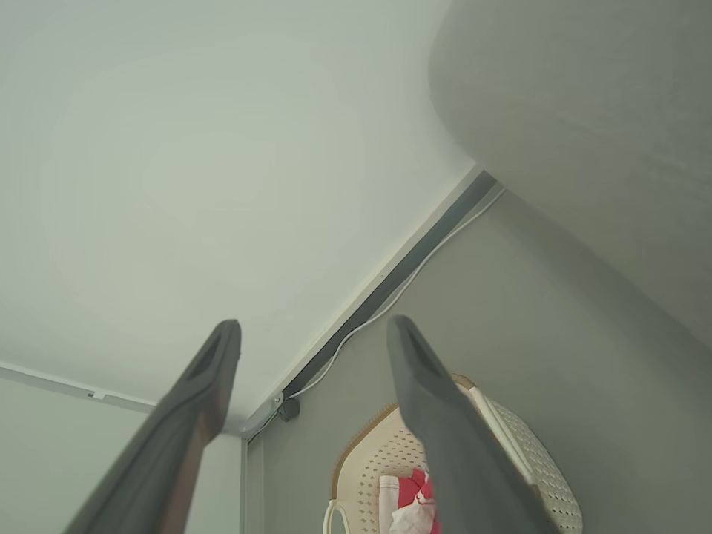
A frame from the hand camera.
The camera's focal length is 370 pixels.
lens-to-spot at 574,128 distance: 0.26 m
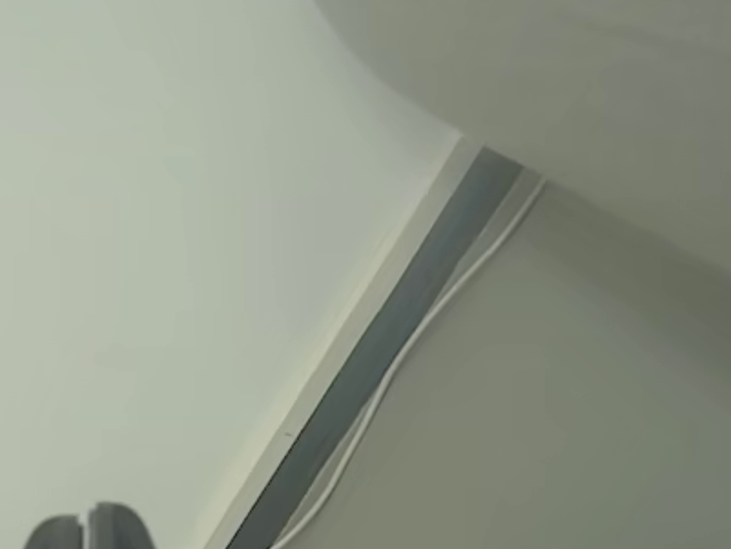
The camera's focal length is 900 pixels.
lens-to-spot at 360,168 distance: 0.80 m
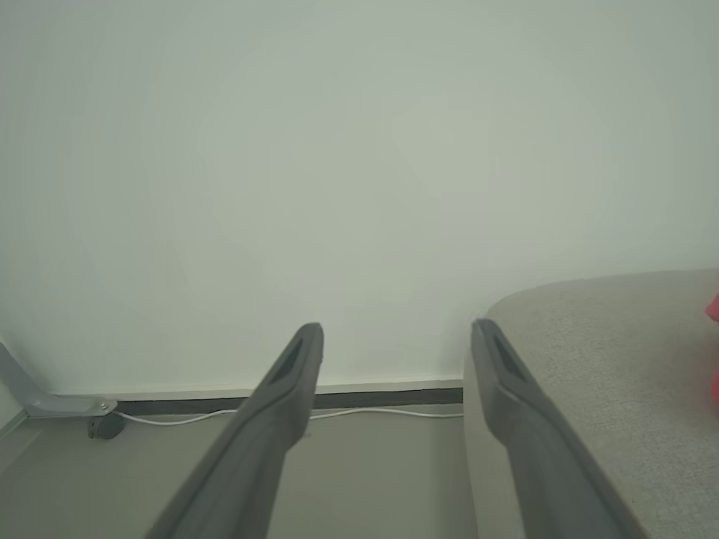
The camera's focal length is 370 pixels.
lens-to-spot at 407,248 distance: 0.61 m
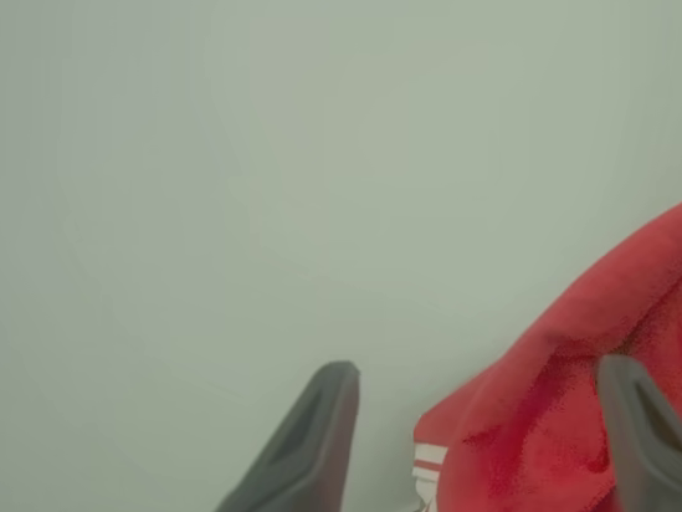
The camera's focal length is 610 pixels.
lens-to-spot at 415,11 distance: 0.66 m
